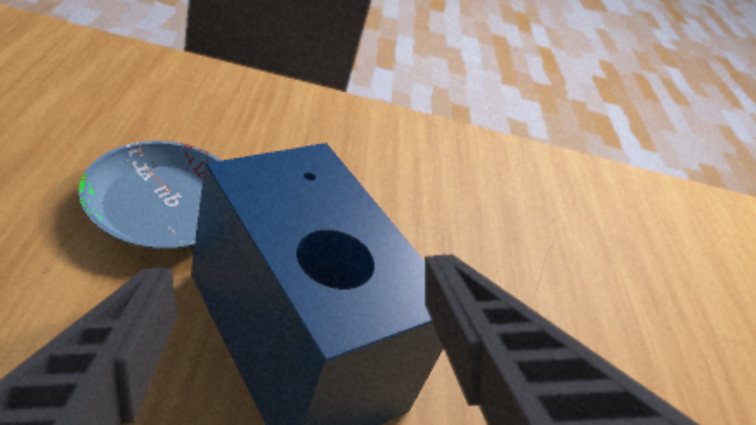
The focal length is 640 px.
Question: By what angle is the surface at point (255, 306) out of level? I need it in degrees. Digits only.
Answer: 90

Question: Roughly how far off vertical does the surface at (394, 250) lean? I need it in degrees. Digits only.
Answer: 90

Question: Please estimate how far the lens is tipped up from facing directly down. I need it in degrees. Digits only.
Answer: 51

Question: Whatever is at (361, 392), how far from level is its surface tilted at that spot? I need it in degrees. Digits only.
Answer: 90

